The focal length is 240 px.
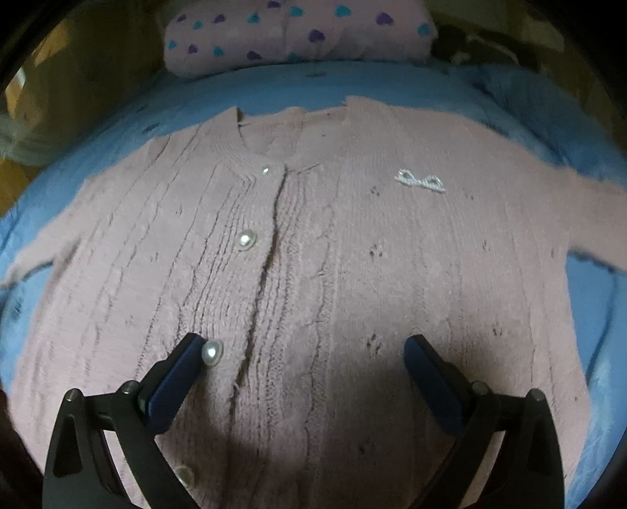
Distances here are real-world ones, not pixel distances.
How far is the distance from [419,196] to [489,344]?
99 millimetres

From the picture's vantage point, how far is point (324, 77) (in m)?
0.36

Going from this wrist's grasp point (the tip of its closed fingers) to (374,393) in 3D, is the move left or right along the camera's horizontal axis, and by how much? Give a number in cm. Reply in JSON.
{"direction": "right", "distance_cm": 2.8}

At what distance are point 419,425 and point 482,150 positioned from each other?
23.0 cm

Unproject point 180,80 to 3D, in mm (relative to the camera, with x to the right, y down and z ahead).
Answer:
(-492, -742, 646)

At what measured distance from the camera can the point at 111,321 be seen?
116 millimetres

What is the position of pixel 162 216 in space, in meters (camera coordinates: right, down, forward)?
(-0.108, -0.038, 0.158)

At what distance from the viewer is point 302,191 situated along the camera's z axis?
0.15 meters

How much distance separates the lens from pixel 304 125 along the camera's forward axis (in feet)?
0.66

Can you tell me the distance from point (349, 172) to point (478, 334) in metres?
0.13

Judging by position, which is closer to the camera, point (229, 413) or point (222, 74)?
point (229, 413)

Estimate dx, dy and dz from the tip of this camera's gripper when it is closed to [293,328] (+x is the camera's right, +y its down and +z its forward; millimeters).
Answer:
(-5, -9, -25)

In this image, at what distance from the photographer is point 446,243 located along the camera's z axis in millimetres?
117

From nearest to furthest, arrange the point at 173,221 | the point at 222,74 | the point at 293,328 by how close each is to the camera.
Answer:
the point at 293,328 < the point at 173,221 < the point at 222,74

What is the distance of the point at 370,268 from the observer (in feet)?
0.38

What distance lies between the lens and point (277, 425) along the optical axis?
8.4cm

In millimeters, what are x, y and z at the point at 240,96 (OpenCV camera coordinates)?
(-109, -293, 328)

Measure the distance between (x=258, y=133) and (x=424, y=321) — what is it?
0.21 meters

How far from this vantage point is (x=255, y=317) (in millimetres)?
109

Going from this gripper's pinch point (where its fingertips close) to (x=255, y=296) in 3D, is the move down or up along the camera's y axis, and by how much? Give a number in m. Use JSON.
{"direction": "up", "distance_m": 0.023}

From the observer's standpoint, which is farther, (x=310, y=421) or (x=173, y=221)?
(x=173, y=221)

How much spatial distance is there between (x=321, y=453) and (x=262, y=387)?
0.04 m

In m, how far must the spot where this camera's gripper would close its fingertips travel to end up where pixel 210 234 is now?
0.08

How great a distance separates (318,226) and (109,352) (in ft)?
0.50

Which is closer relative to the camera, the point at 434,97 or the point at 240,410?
the point at 240,410

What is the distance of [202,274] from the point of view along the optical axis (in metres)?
0.12

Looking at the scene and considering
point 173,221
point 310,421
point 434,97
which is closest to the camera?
point 310,421
